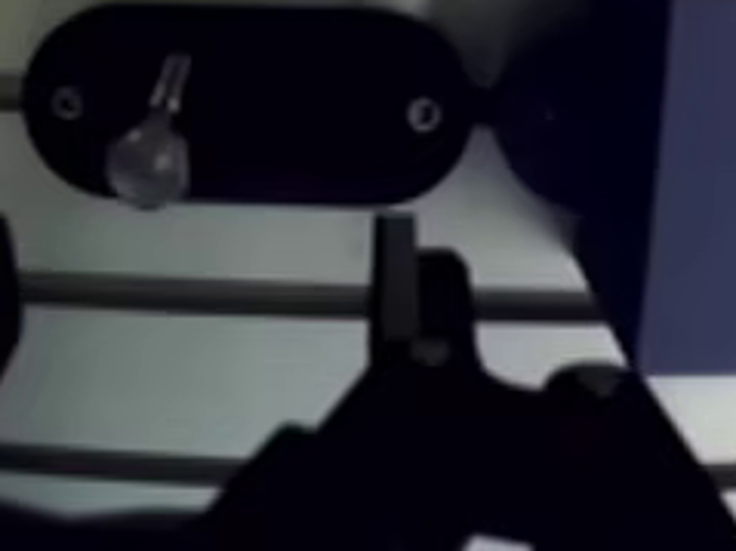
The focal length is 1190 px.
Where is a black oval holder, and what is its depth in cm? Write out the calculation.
Pixel: (331, 112)
Endpoints: (22, 100), (481, 109)
Size in pixels = sqrt((481 - 22)**2 + (109 - 100)**2) = 459 px
Physical size ~ 10.6 cm
Depth = focal length * physical size / size in pixels = 1190 * 10.6 / 459 = 27.5 cm
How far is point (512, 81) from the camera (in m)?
0.270
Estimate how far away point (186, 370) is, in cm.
29.2
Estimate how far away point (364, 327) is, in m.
0.291
